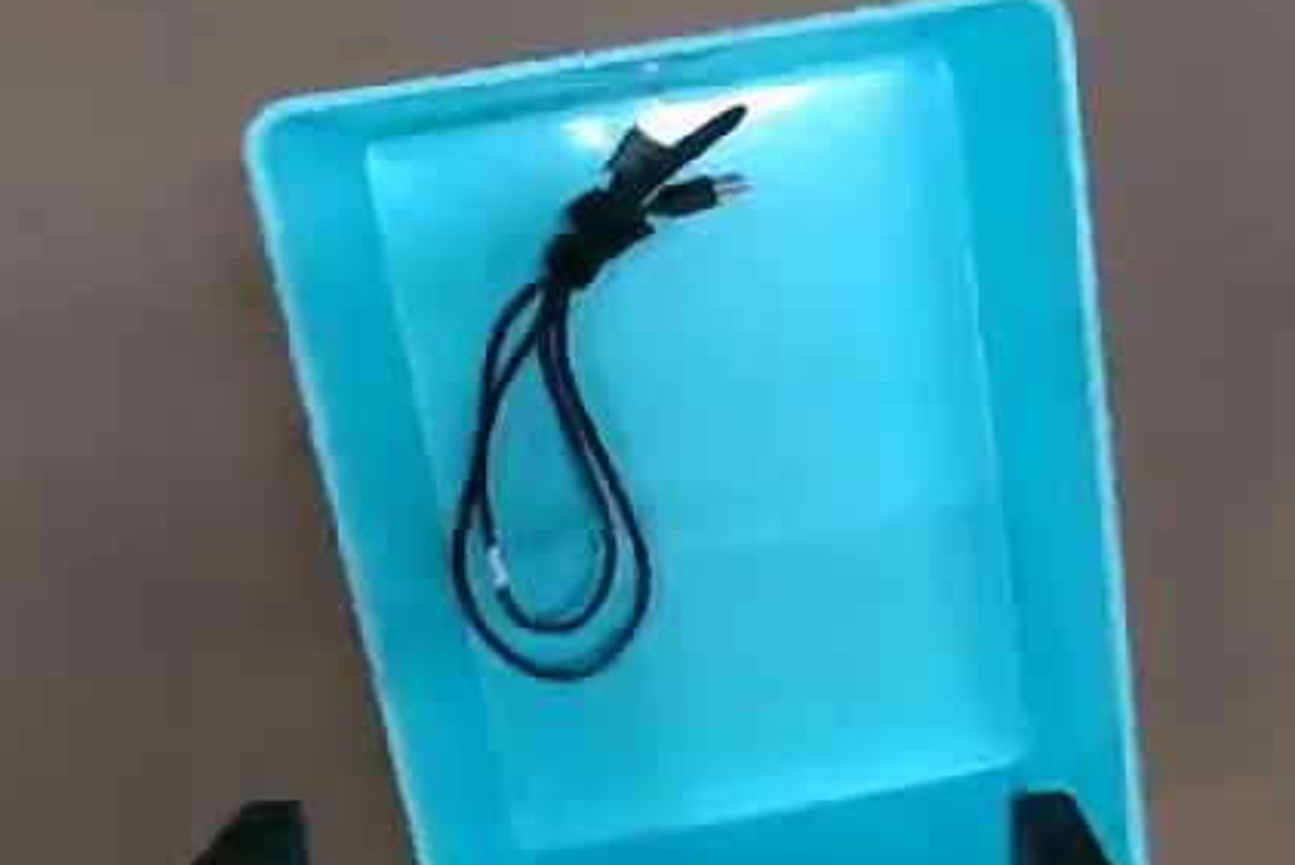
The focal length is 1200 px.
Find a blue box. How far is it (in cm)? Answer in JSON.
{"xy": [1059, 417], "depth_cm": 41.1}
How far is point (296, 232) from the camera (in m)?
0.370
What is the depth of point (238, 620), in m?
0.474
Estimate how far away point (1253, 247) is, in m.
0.476
